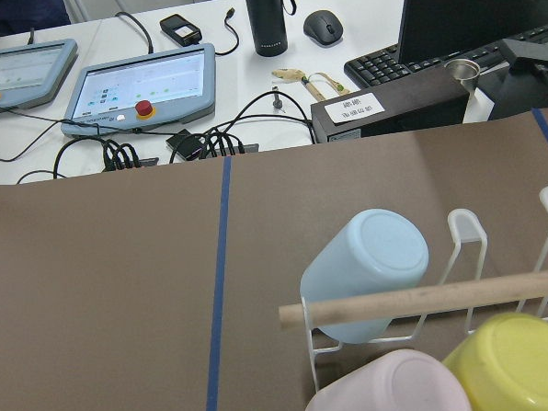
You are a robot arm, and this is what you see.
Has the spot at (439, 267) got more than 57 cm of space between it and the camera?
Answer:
No
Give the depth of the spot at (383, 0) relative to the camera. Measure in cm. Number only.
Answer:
96.0
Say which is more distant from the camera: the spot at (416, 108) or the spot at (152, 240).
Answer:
spot at (416, 108)
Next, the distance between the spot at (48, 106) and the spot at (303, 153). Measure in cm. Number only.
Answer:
63.7
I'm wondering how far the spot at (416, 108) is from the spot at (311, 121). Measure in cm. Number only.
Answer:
18.1
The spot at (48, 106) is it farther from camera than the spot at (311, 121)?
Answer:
Yes
